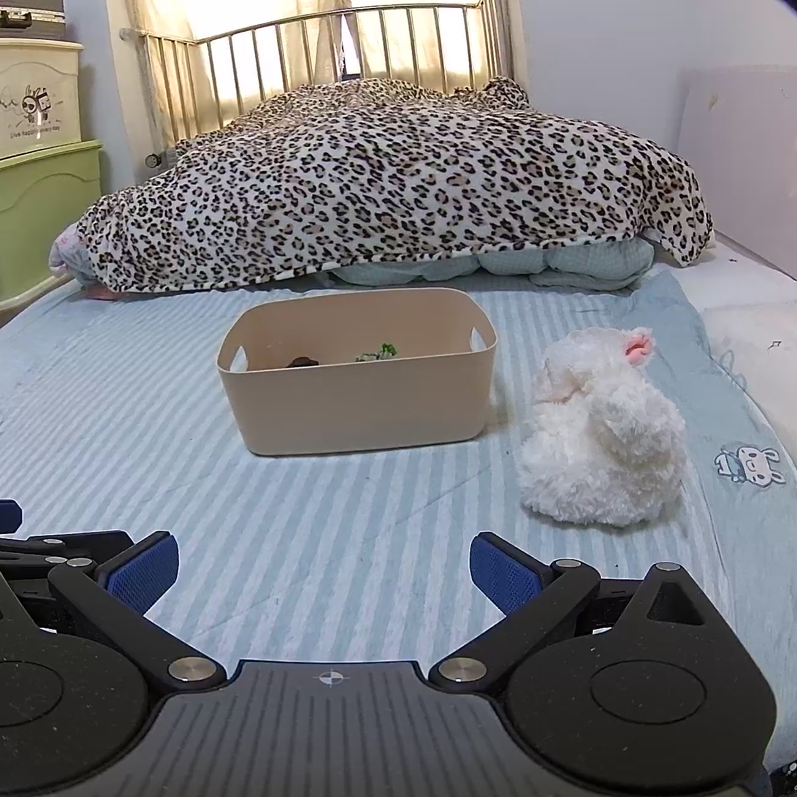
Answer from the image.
<question>Suppose the arm on whichever side of the frame is closer handles the white plush toy. Is that the right-side arm?
A. yes
B. no</question>
<answer>A</answer>
<question>Does the white plush toy come before or after the image centre in a right-to-left scan?
A. before
B. after</question>
<answer>A</answer>
